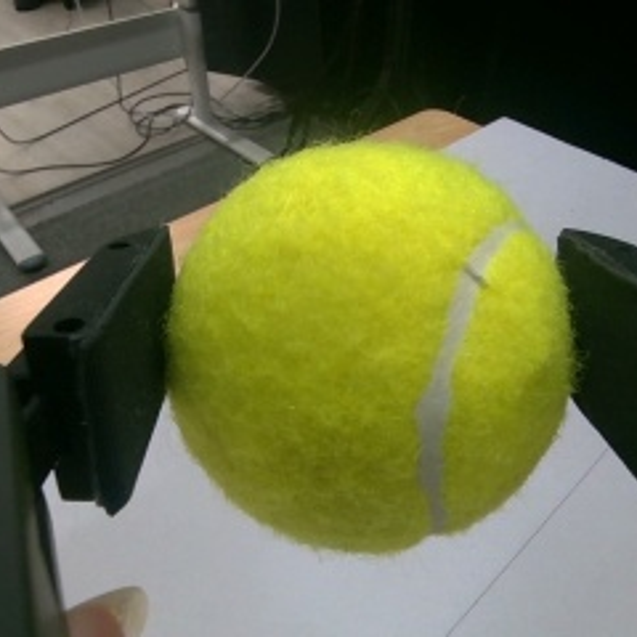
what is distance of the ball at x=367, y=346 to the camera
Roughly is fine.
8 centimeters

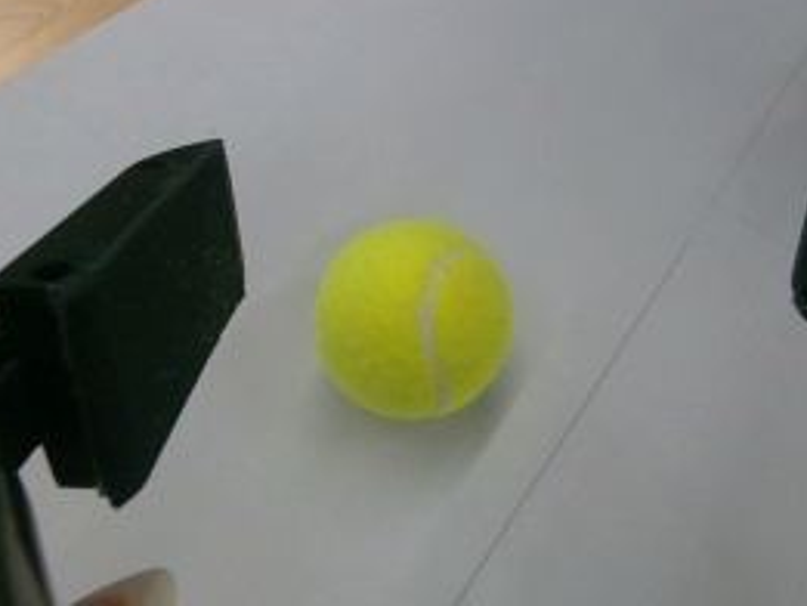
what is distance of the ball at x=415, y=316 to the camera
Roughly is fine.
20 centimeters

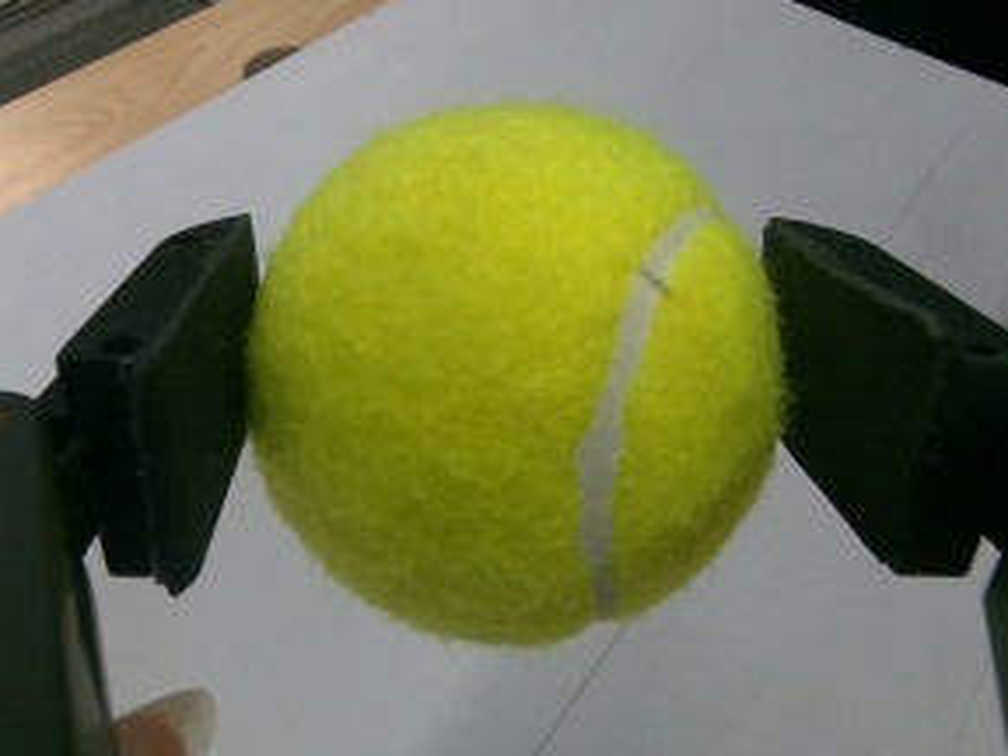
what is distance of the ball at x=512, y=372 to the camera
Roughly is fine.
8 centimeters

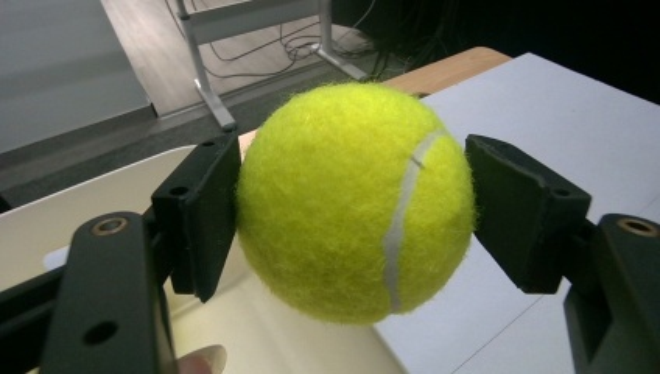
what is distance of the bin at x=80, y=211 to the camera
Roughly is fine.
21 centimeters

